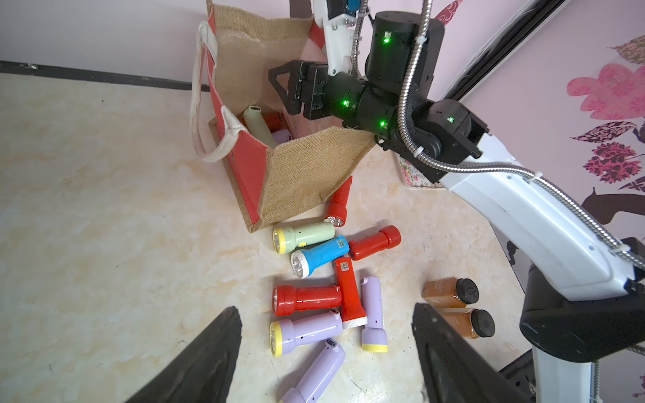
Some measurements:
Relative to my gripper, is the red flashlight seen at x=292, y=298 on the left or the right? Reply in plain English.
My answer: left.
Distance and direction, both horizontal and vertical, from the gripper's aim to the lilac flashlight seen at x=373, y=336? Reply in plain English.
Needs 8.5 cm right and 30.3 cm down to point at the lilac flashlight seen at x=373, y=336.
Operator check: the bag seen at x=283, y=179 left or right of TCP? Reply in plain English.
It's left for the bag.
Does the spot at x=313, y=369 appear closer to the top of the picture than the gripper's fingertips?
No.
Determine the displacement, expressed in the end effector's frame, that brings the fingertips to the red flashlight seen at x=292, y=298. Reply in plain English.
The hand-frame displacement from the fingertips to the red flashlight seen at x=292, y=298 is 5.4 cm left, 22.5 cm down and 19.6 cm forward.
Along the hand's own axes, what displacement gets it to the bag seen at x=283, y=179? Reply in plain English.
The hand-frame displacement from the fingertips to the bag seen at x=283, y=179 is 5.9 cm left, 4.1 cm down and 23.3 cm forward.
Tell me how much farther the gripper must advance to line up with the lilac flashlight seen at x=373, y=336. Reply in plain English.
Something like 18.5 cm.
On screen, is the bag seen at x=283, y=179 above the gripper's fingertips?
Yes.
